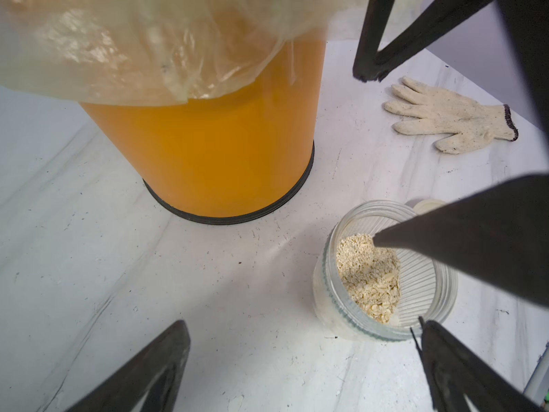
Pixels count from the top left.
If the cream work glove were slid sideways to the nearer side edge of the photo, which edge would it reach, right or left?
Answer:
right
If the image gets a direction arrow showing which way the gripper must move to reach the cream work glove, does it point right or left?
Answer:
right
